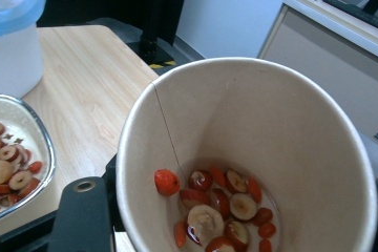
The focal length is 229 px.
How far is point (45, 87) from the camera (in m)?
0.423
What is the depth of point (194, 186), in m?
0.142
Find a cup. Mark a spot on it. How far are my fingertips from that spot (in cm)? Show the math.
Where the fingertips would meet: at (225, 139), depth ≈ 11.2 cm
Cup: at (258, 121), depth ≈ 11.6 cm
Forward = object depth − fingertip depth = 11.6 − 11.2 = 0.4 cm
Right of the fingertips ≈ 1.7 cm
Down from the fingertips ≈ -0.9 cm
Straight-line distance = √(forward² + right² + down²) = √(0.4² + 1.7² + (-0.9)²) = 2.0 cm
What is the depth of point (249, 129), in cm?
12.4
